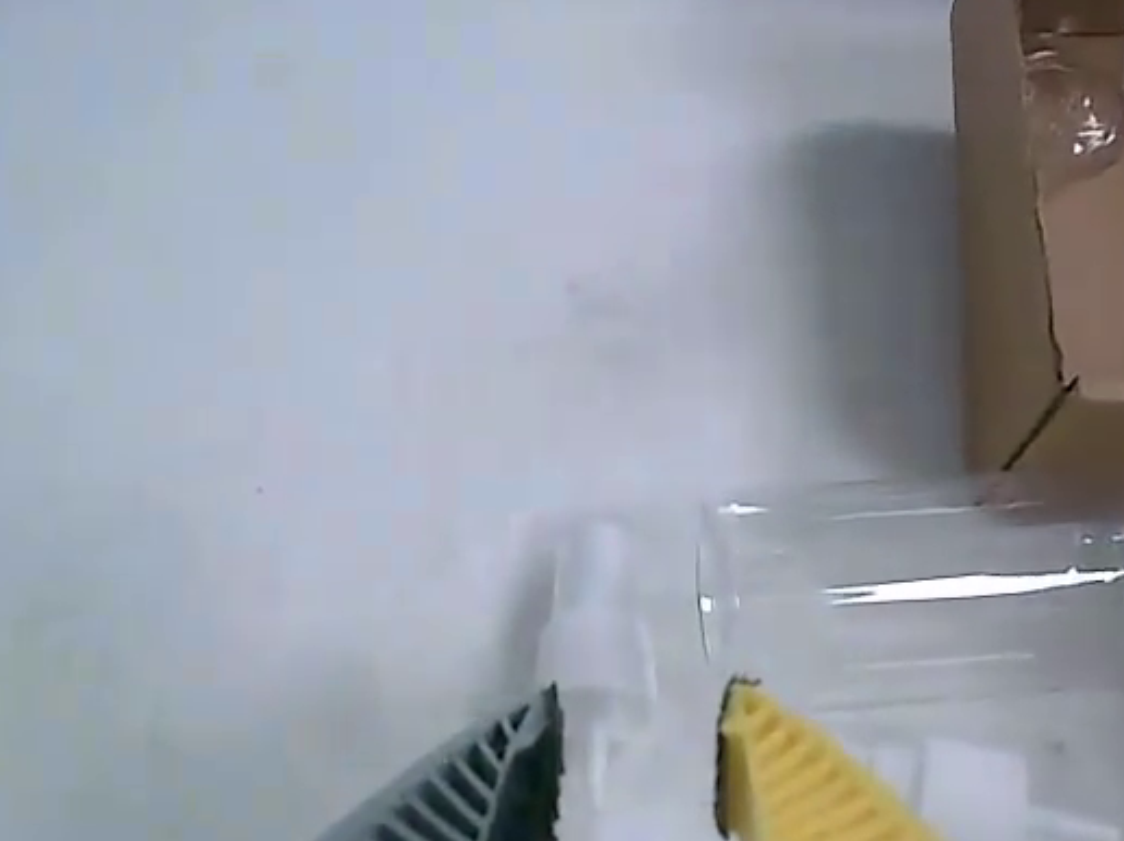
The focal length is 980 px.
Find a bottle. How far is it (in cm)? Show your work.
Location: (864, 592)
Endpoints: (996, 478), (1013, 690)
Apparent size = √((1013 - 996)² + (690 - 478)²) = 213 px
True size ≈ 5.1 cm
Distance from the camera = focal length · true size / apparent size = 980 · 5.1 / 213 = 23.5 cm
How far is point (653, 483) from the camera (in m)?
0.237
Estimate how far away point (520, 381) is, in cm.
25.7
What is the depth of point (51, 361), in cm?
26.5
